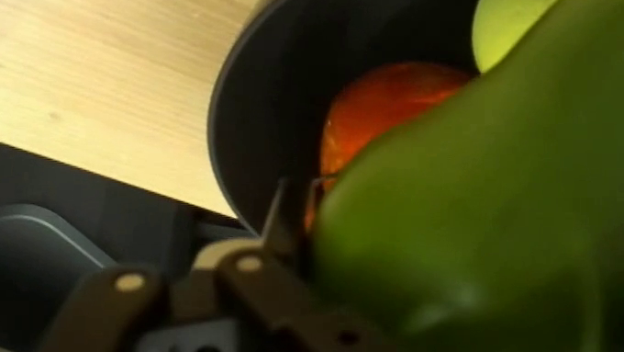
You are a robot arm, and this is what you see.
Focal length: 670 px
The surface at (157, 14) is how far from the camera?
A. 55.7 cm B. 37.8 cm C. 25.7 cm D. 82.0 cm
C.
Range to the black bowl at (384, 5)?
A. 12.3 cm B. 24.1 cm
B.
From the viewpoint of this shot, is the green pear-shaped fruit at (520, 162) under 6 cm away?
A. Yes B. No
B.
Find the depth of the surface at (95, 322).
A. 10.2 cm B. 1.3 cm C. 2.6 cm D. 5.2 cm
A.
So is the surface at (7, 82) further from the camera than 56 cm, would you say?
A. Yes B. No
B.
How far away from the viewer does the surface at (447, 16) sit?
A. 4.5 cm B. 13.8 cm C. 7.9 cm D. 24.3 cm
D.
